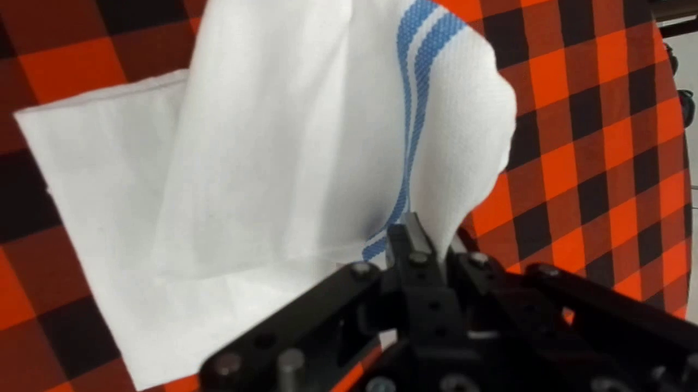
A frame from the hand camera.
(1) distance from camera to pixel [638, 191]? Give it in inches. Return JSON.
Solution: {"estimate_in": 15.5}
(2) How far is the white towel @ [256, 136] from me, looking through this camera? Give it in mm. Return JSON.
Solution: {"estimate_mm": 215}
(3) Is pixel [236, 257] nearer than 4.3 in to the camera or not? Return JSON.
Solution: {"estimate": false}
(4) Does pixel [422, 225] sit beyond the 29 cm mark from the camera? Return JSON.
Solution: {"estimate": false}
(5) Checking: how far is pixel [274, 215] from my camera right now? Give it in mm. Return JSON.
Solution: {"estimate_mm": 233}
